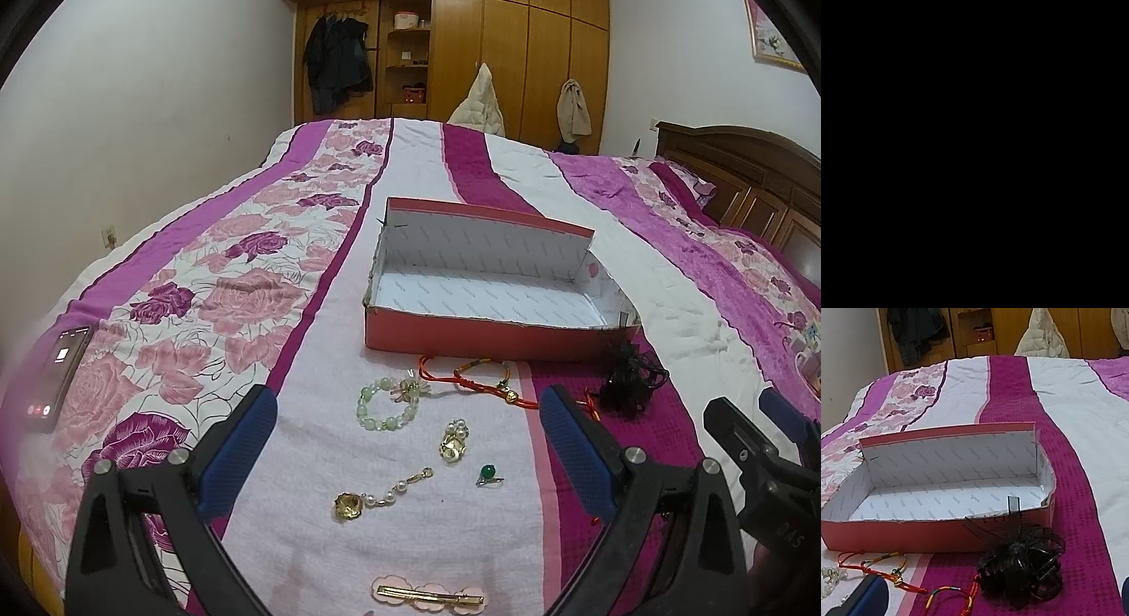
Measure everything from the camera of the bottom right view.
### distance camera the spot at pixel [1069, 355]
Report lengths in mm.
Approximately 2465 millimeters.

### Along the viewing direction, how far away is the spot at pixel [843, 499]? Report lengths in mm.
It's about 371 millimeters away.

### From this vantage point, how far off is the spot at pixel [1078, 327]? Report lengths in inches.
Roughly 92.1 inches from the viewpoint.

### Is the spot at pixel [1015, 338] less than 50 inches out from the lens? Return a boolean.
False

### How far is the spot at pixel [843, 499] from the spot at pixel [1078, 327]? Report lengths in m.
~2.636 meters

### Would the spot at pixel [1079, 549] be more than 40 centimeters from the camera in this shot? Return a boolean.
False

